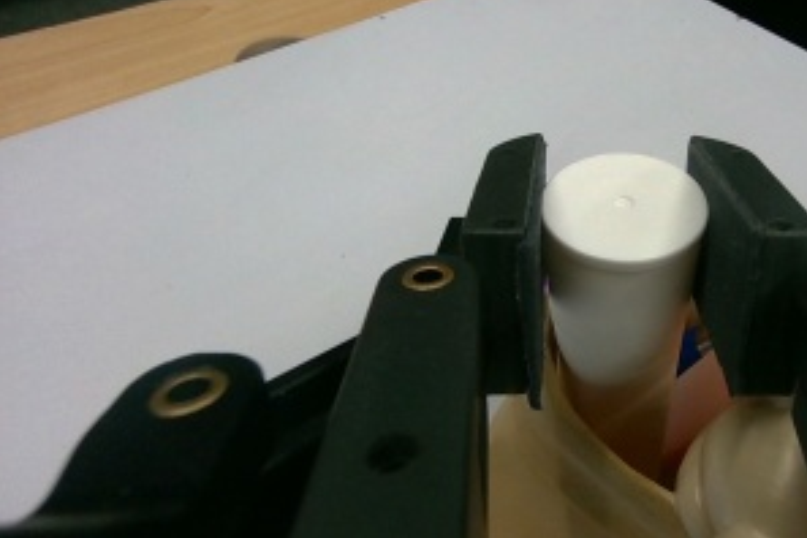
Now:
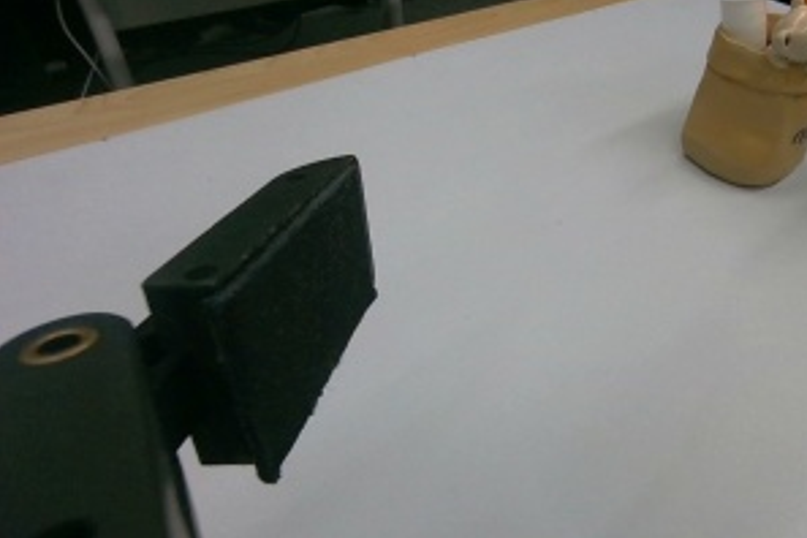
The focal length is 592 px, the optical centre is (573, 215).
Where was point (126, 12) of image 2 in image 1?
out of view
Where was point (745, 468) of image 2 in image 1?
out of view
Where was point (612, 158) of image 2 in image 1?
out of view
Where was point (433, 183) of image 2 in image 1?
out of view
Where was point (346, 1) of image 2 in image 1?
out of view
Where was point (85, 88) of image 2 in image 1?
out of view
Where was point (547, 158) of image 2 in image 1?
out of view
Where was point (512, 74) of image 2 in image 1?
[129, 232]
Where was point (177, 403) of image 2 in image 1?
on the gripper
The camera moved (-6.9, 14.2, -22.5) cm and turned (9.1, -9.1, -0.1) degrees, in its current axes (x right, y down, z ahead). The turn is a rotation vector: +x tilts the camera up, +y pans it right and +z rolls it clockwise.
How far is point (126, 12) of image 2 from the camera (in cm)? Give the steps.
Same point in image 1: out of view, so can't triangulate
Estimated depth ≈ 141.6 cm
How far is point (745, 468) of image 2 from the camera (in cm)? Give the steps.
Same point in image 1: out of view, so can't triangulate
Estimated depth ≈ 20.5 cm
